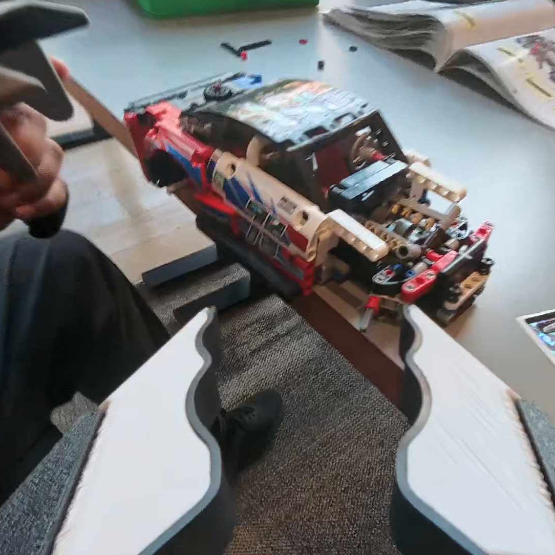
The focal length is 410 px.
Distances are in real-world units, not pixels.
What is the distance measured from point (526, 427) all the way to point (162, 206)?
1.583 meters

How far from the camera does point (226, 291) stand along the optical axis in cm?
119.8

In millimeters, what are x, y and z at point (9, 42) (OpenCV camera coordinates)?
(-141, -121, 261)

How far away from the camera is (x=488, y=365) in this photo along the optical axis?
203 mm

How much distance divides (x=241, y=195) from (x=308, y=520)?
28.46 inches

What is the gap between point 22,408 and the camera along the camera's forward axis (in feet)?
1.157

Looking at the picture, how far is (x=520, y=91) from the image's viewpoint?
444 mm

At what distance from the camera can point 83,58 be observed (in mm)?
551

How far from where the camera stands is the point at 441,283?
217mm

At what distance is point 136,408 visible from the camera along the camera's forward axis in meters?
0.089

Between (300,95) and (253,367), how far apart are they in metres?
0.826

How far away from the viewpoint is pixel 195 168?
0.916ft

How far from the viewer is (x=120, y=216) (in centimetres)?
153.9

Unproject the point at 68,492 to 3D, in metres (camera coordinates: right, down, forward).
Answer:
(-0.036, 0.037, 0.069)

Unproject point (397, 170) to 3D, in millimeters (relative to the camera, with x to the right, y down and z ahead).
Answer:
(70, -59, 247)
